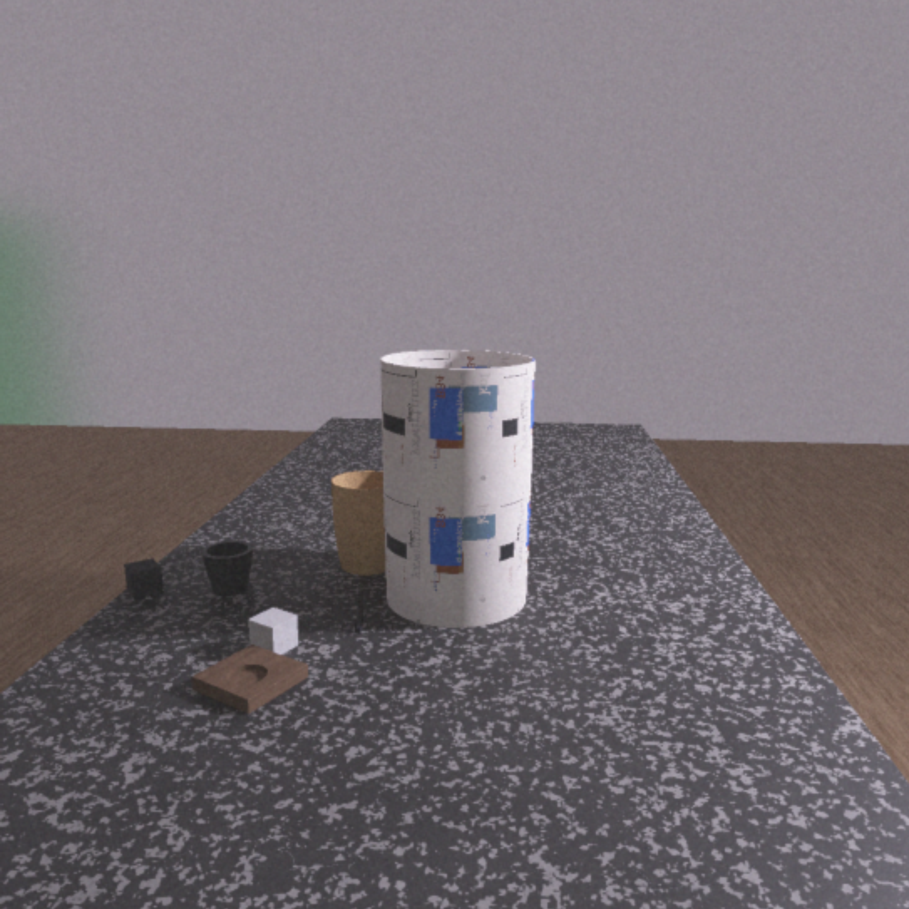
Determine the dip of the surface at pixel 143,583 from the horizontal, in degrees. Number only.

90

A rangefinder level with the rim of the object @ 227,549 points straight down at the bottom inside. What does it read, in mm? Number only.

38

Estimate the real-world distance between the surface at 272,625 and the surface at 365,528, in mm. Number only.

175

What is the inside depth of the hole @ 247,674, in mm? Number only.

5

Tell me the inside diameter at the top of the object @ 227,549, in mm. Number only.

39

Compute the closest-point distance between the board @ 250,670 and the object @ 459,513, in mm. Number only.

123

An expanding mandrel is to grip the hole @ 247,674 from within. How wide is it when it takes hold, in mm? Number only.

30

